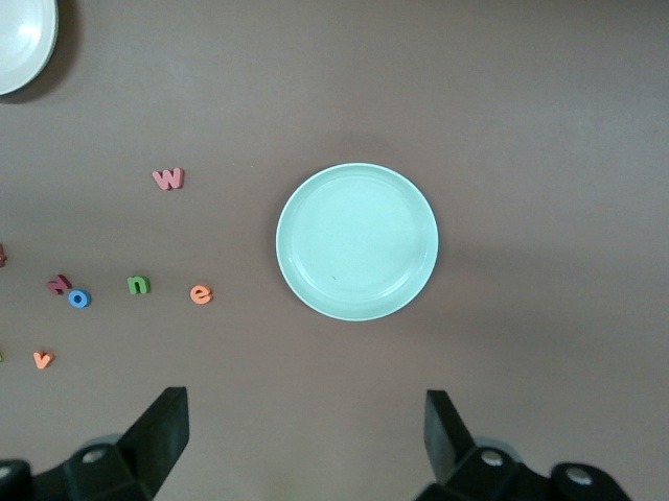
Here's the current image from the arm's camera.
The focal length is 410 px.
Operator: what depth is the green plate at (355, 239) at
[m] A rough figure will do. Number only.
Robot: 0.51
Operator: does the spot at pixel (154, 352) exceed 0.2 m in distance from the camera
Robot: Yep
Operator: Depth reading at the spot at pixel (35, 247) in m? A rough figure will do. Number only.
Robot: 0.53
